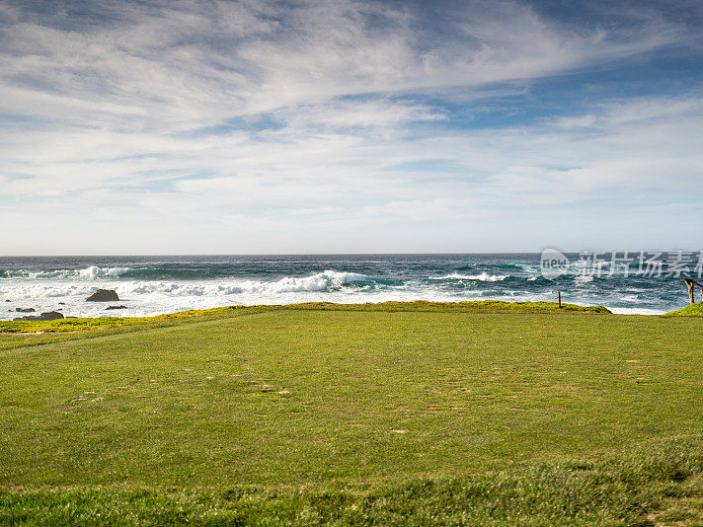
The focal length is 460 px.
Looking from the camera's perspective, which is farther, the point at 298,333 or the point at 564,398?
the point at 298,333

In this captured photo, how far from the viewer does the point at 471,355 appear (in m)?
9.09

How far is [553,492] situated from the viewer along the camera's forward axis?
3.85m

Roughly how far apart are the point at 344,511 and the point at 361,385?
327 cm

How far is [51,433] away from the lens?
5.07m

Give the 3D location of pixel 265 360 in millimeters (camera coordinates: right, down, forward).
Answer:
(-1635, 1856, 8760)

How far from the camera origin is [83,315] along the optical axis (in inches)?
1243

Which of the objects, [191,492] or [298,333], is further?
[298,333]

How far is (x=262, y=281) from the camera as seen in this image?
183 feet

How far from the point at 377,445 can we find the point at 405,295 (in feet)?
124

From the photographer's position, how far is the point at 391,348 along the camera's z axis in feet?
32.5

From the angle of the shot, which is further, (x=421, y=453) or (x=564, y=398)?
(x=564, y=398)

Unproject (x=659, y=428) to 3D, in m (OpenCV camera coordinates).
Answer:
(3.46, 1.86, 5.05)

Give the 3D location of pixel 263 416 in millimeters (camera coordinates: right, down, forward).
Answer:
(-1055, 1845, 5523)

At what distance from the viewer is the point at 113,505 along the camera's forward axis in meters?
3.69

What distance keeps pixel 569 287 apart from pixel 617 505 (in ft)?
155

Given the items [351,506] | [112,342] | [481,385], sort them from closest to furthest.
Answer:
[351,506], [481,385], [112,342]

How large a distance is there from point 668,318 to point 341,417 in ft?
47.7

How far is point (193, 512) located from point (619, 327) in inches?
503

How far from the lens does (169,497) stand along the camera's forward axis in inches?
149

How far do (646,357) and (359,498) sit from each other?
753 cm

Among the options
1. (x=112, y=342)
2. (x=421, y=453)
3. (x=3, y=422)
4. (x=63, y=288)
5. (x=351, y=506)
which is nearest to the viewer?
(x=351, y=506)

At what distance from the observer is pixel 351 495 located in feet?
12.5
